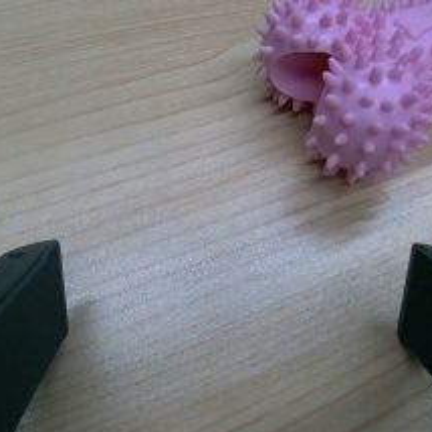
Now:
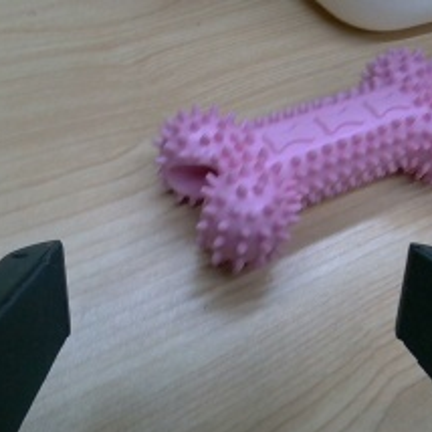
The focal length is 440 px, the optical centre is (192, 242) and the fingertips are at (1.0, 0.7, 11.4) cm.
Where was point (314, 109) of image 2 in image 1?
out of view
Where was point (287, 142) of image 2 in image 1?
[427, 27]
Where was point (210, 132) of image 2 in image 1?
[332, 12]
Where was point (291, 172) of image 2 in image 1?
out of view
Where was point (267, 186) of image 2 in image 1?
[405, 73]
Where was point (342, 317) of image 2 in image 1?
out of view
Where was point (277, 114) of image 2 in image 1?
[410, 0]
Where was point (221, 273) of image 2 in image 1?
[331, 187]
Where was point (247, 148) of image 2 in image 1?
[377, 32]
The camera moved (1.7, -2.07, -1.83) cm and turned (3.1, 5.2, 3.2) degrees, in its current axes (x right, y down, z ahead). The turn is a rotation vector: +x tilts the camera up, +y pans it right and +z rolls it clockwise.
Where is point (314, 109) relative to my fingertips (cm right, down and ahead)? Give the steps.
Same point in image 1: out of view, so can't triangulate
Depth ≈ 14.8 cm
Right of the camera = (x - centre x) · depth / focal length = (314 - 192) · 14.8 / 440 = 4.1 cm
Down from the camera = (y - centre y) · depth / focal length = (109 - 242) · 14.8 / 440 = -4.5 cm
From the fingertips = (right, down, depth) - fingertips = (4.1, -4.5, 14.8) - (1.0, 0.7, 11.4) = (3.1, -5.2, 3.4) cm
Would the fingertips close on that exact spot? no
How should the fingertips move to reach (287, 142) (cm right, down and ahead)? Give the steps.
Same point in image 1: (427, 27)
Lens distortion: small
Without the rotation = (427, 27) rotated by (-3.1, -5.2, -3.2) degrees = (362, 53)
Disparity in y = 53 - 142 = -89 px
Pixels from centre = 53 - 242 = -189 px
Depth = (focal length · move down - pixels from centre · move ahead) / disparity = (440 · (-2.07) - (-189) · (-1.83)) / (-89) = (-910.8 - 345.87) / (-89) = -1256.67 / (-89) = 14.1 cm
Right of the camera = (x - centre x) · depth / focal length = (287 - 192) · 14.1 / 440 = 3.0 cm
Down from the camera = (y - centre y) · depth / focal length = (142 - 242) · 14.1 / 440 = -3.2 cm
From the fingertips = (right, down, depth) - fingertips = (3.0, -3.2, 14.1) - (1.0, 0.7, 11.4) = (2.0, -3.9, 2.7) cm
Would the fingertips close on that exact spot? no
